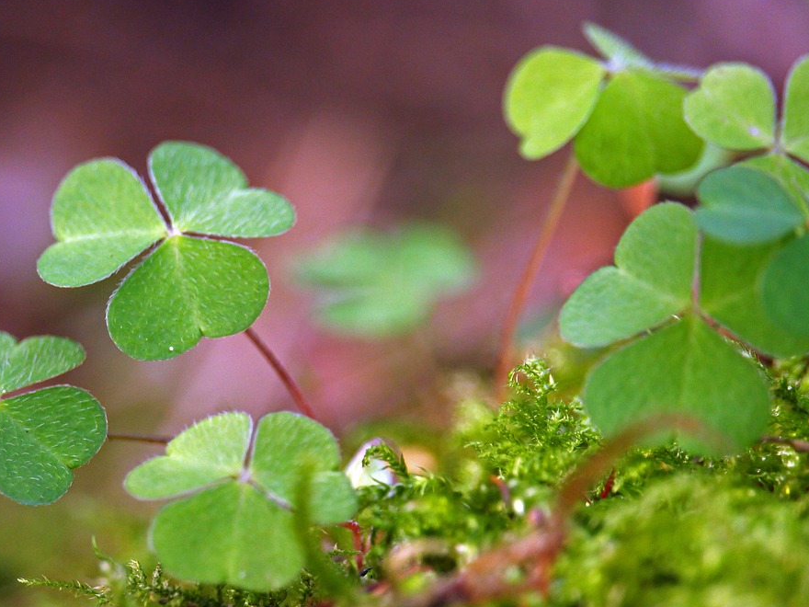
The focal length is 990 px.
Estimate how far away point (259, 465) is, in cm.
10.6
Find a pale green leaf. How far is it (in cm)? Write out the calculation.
Pixel: (680, 387)
Opposite edges: (588, 376), (768, 402)
Span in the image = sqrt((768 - 588)**2 + (402 - 376)**2) = 182 px
True span ~ 1.9 cm
Distance = focal length * true span / span in the image = 990 * 1.9 / 182 = 10.3 cm
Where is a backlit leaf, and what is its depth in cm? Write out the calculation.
Pixel: (242, 498)
Opposite edges: (152, 532), (337, 457)
Span in the image = sqrt((337 - 152)**2 + (532 - 457)**2) = 200 px
True span ~ 2.1 cm
Distance = focal length * true span / span in the image = 990 * 2.1 / 200 = 10.4 cm
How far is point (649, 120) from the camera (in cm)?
14.0
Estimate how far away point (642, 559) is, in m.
0.086
